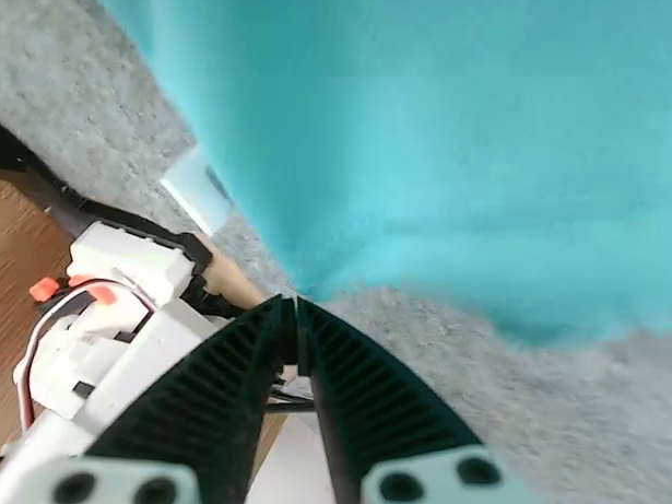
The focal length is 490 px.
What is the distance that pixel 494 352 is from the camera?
0.499ft

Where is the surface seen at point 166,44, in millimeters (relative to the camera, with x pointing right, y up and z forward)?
(-37, 45, 106)

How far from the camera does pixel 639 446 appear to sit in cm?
15.9

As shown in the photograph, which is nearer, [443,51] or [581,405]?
[443,51]

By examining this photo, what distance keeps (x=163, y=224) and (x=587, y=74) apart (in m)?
0.14

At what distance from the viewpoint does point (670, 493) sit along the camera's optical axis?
177mm

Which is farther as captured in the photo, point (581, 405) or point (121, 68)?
point (581, 405)

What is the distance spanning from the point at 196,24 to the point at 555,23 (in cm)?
6.7

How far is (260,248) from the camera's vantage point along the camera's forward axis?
16.2cm

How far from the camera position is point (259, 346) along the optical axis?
110 mm

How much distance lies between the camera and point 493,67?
8.4 centimetres

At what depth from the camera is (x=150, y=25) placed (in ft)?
0.34

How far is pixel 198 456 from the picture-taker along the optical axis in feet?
0.27

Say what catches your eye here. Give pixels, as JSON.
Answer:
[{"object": "shirt", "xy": [419, 132]}]

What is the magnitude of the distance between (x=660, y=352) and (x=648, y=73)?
0.244 ft

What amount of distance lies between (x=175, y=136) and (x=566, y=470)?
0.19 m

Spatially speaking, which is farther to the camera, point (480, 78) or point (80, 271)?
point (80, 271)

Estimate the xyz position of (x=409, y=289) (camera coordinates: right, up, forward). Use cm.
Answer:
(2.1, -1.1, 14.5)
